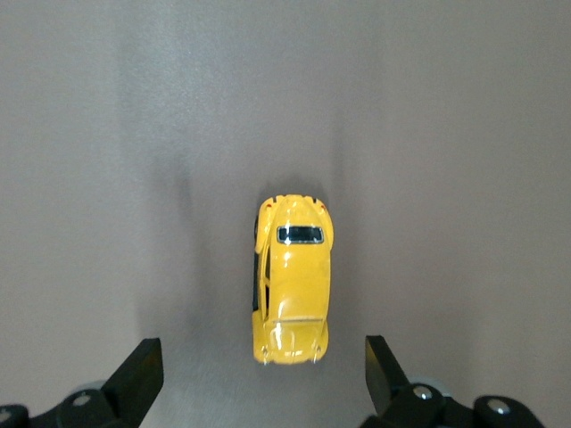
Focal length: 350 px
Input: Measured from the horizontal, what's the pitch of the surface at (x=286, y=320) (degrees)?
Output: 18
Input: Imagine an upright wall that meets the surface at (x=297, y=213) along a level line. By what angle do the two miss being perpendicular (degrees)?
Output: 38
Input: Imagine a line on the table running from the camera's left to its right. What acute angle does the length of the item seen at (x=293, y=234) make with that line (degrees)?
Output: 88
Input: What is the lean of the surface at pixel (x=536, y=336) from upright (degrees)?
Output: 90
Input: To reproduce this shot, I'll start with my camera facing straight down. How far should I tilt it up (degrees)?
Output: 11
